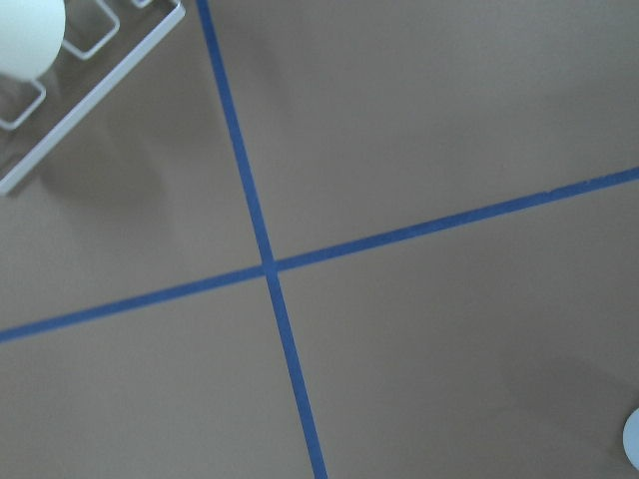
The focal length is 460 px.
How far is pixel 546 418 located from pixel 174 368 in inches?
11.65

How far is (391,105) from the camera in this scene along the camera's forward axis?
39.0cm

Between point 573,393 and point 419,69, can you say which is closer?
point 573,393

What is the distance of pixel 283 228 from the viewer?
38.3 cm

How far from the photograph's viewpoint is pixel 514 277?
37.0cm

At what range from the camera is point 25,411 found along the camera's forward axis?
0.378 m

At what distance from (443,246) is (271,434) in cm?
20.3

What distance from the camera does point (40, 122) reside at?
0.399 metres

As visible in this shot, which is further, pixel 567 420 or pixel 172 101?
pixel 172 101

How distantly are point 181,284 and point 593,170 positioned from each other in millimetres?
349

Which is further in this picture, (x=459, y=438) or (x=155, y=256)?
(x=155, y=256)

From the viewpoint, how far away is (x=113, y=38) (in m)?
0.402

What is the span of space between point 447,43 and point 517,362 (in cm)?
26.9

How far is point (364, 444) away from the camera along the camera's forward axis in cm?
36.3

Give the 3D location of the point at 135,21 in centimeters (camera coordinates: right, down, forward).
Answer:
(-16.0, -19.2, 40.2)

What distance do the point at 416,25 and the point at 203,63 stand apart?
0.610 ft

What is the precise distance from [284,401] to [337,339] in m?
0.065

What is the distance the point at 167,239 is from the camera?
15.22 inches

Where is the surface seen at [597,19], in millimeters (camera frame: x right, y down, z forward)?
(234, -188, 389)

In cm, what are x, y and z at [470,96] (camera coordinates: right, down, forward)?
(12.6, -12.2, 38.7)

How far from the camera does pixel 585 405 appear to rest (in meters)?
0.358
